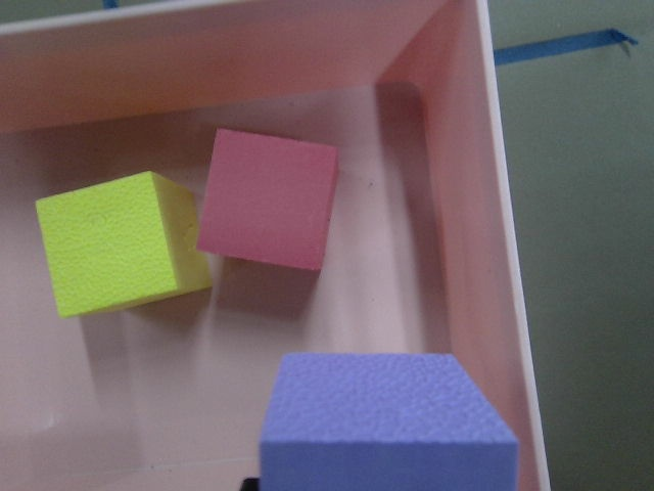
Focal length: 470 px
[request] Seen from the reverse side of a transparent slide of this photo, which side of the purple block at pixel <355, 421> is the yellow-green block at pixel <121, 235> on: left or right?
[reply] Right
[request] If we want the yellow-green block at pixel <121, 235> and the red block at pixel <271, 184> less likely to touch, which way should the red block at pixel <271, 184> be nudged sideways in the picture, left or right?
[reply] Right
[request] Is it false that the yellow-green block at pixel <121, 235> is closer to the camera than the purple block at pixel <355, 421>?
[reply] Yes
